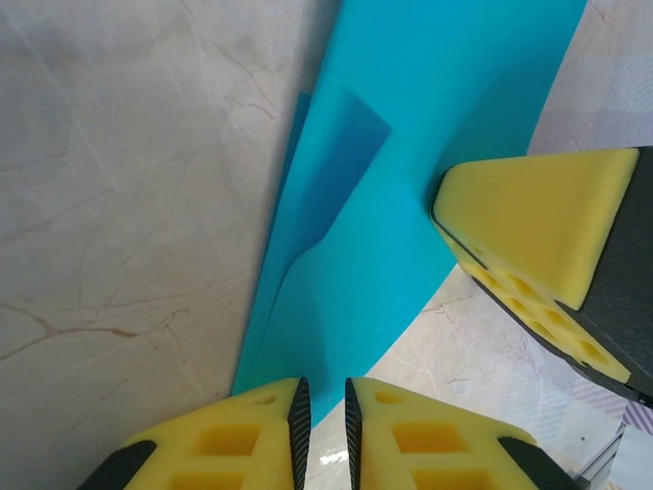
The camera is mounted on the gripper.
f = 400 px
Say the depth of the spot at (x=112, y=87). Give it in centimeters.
roughly 5.3 cm
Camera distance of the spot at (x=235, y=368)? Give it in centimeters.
roughly 7.9 cm
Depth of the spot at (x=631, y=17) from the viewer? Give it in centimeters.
roughly 17.2 cm
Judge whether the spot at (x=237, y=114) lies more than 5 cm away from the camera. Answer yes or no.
yes
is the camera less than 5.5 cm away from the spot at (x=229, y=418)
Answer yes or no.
no
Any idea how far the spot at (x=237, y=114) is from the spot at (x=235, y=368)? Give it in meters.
roughly 0.048 m
